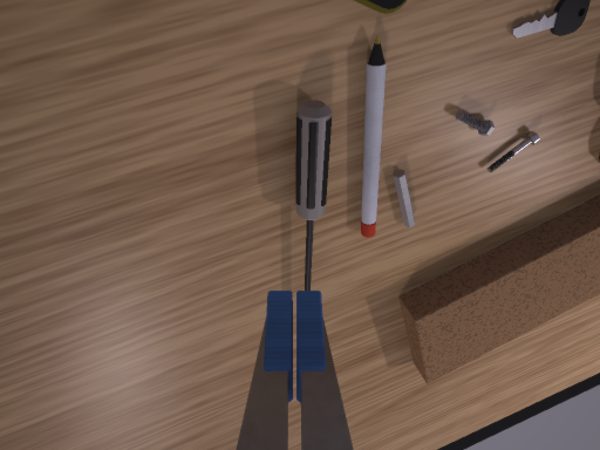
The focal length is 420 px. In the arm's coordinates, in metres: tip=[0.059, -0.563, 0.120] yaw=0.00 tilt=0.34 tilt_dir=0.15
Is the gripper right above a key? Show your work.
Key: pixel (557, 20)
Spot straight below the gripper: (221, 143)
Gap right in the picture ≈ 0.168 m
Gap up in the picture ≈ 0.037 m
Picture right, in the arm's axes = (cos(yaw), sin(yaw)) = (cos(0.00), sin(0.00)) = (1.000, 0.000)
Picture up, in the arm's axes = (-sin(yaw), cos(yaw)) = (0.000, 1.000)
Move = gap right * picture right + gap up * picture up = 0.168 * (1.000, 0.000) + 0.037 * (0.000, 1.000) = (0.168, 0.037) m
New position = tip + move = (0.059, -0.563) + (0.168, 0.037) = (0.227, -0.526) m
Length of the move = sqrt(0.168^2 + 0.037^2) = 0.172 m
Lined up (within 0.02 m)? 0.172 >= 0.02, so no
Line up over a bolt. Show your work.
Bolt: pixel (476, 123)
Spot straight below the gripper: (221, 143)
Gap right in the picture ≈ 0.134 m
Gap up in the picture ≈ -0.010 m (as if seen from straight overhead; perspective puts the point's pixel above the landing spot)
Picture right, in the arm's axes = (cos(yaw), sin(yaw)) = (cos(0.00), sin(0.00)) = (1.000, 0.000)
Picture up, in the arm's axes = (-sin(yaw), cos(yaw)) = (0.000, 1.000)
Move = gap right * picture right + gap up * picture up = 0.134 * (1.000, 0.000) + (-0.010) * (0.000, 1.000) = (0.134, -0.010) m
New position = tip + move = (0.059, -0.563) + (0.134, -0.010) = (0.193, -0.573) m
Length of the move = sqrt(0.134^2 + (-0.010)^2) = 0.134 m
Lined up before the move (within 0.02 m)? 0.134 >= 0.02, so no
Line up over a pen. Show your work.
Pen: pixel (373, 137)
Spot straight below the gripper: (221, 143)
Gap right in the picture ≈ 0.071 m
Gap up in the picture ≈ -0.006 m
Picture right, in the arm's axes = (cos(yaw), sin(yaw)) = (cos(0.00), sin(0.00)) = (1.000, 0.000)
Picture up, in the arm's axes = (-sin(yaw), cos(yaw)) = (0.000, 1.000)
Move = gap right * picture right + gap up * picture up = 0.071 * (1.000, 0.000) + (-0.006) * (0.000, 1.000) = (0.071, -0.006) m
New position = tip + move = (0.059, -0.563) + (0.071, -0.006) = (0.130, -0.569) m
Length of the move = sqrt(0.071^2 + (-0.006)^2) = 0.071 m
Lined up before the move (within 0.02 m)? 0.071 >= 0.02, so no
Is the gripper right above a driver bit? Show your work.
Driver bit: pixel (404, 197)
Spot straight below the gripper: (221, 143)
Gap right in the picture ≈ 0.098 m
Gap up in the picture ≈ -0.049 m
Picture right, in the arm's axes = (cos(yaw), sin(yaw)) = (cos(0.00), sin(0.00)) = (1.000, 0.000)
Picture up, in the arm's axes = (-sin(yaw), cos(yaw)) = (0.000, 1.000)
Move = gap right * picture right + gap up * picture up = 0.098 * (1.000, 0.000) + (-0.049) * (0.000, 1.000) = (0.098, -0.049) m
New position = tip + move = (0.059, -0.563) + (0.098, -0.049) = (0.157, -0.612) m
Length of the move = sqrt(0.098^2 + (-0.049)^2) = 0.110 m
Lined up (within 0.02 m)? 0.110 >= 0.02, so no
